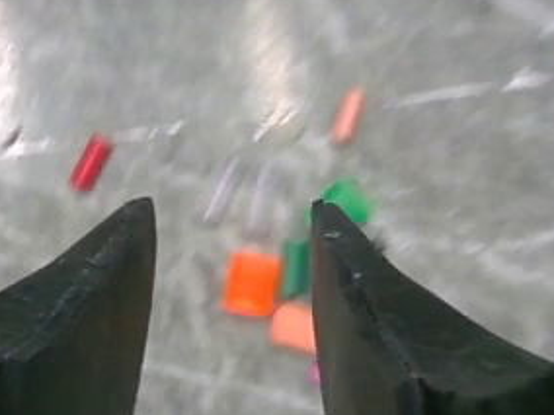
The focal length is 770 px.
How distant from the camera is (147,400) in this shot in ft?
1.417

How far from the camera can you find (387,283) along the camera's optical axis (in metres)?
0.104

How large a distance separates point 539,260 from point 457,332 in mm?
391

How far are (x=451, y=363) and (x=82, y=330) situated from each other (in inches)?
1.80

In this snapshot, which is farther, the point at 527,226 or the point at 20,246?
the point at 527,226

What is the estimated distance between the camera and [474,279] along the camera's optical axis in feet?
1.477

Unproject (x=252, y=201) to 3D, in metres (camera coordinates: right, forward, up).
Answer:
(-0.014, 0.438, 0.004)

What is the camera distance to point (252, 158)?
1.440ft

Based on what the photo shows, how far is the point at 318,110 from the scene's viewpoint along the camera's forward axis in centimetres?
44.3

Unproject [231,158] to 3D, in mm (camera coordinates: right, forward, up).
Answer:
(-26, 437, 28)

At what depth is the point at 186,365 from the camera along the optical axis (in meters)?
0.434

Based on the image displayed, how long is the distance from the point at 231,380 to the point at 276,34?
7.80 inches

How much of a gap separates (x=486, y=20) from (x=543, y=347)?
0.193m

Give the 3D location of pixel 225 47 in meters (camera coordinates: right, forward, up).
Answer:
(-0.030, 0.438, 0.093)

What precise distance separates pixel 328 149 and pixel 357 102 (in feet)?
0.104

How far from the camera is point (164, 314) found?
0.433 m

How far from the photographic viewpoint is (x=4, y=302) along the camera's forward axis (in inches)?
3.77

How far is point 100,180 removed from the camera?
1.412ft

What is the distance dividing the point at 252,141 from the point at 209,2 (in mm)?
85
